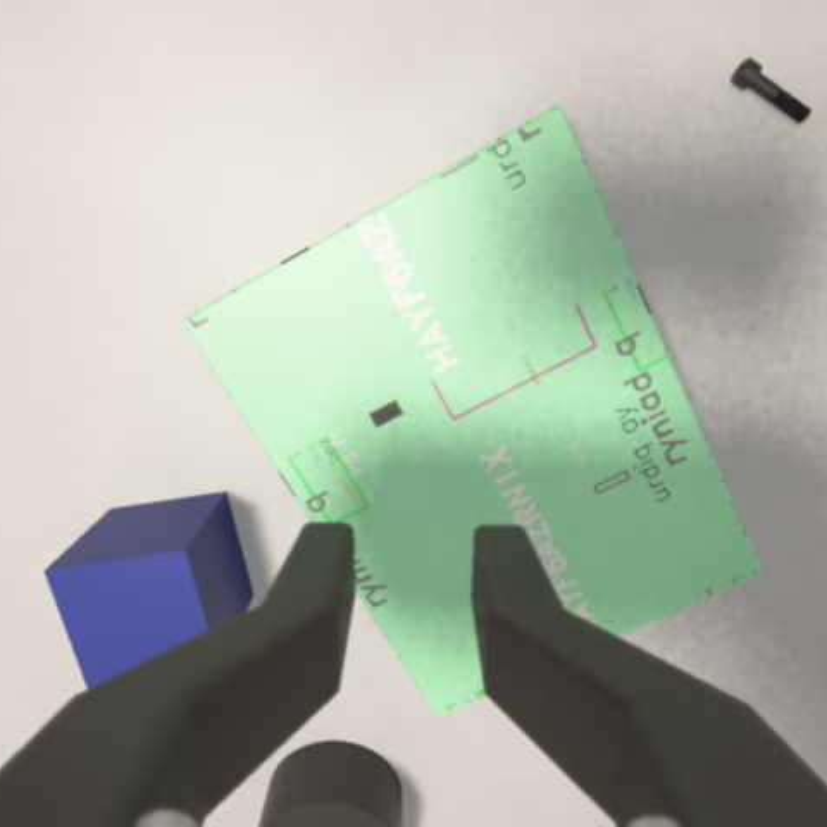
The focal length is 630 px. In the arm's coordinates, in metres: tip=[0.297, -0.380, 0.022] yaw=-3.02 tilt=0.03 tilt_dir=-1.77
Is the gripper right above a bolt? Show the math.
Bolt: at (769, 90)
Where the gripper would land: (413, 467)
Error right in the picture ≈ 0.083 m
Error up in the picture ≈ 0.090 m
Picture right, in the arm's axes = (cos(yaw), sin(yaw)) = (cos(-3.02), sin(-3.02)) = (-0.993, -0.121)
Picture up, in the arm's axes = (-sin(yaw), cos(yaw)) = (0.121, -0.993)
Move = error right × picture right + error up × picture up = 0.083 × (-0.993, -0.121) + 0.090 × (0.121, -0.993) = (-0.072, -0.099) m
Target = tip + move = (0.297, -0.380) + (-0.072, -0.099) = (0.225, -0.479) m
Distance to move = √((-0.072)² + (-0.099)²) = 0.122 m
Lined up (within 0.02 m)? 0.122 ≥ 0.02, so no
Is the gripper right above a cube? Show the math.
Cube: at (149, 581)
Where the gripper would land: (413, 467)
Error right in the picture ≈ -0.064 m
Error up in the picture ≈ -0.025 m
Picture right, in the arm's axes = (cos(yaw), sin(yaw)) = (cos(-3.02), sin(-3.02)) = (-0.993, -0.121)
Picture up, in the arm's axes = (-sin(yaw), cos(yaw)) = (0.121, -0.993)
Move = error right × picture right + error up × picture up = -0.064 × (-0.993, -0.121) + (-0.025) × (0.121, -0.993) = (0.061, 0.033) m
Target = tip + move = (0.297, -0.380) + (0.061, 0.033) = (0.358, -0.347) m
Distance to move = √(0.061² + 0.033²) = 0.069 m
Lined up (within 0.02 m)? 0.069 ≥ 0.02, so no
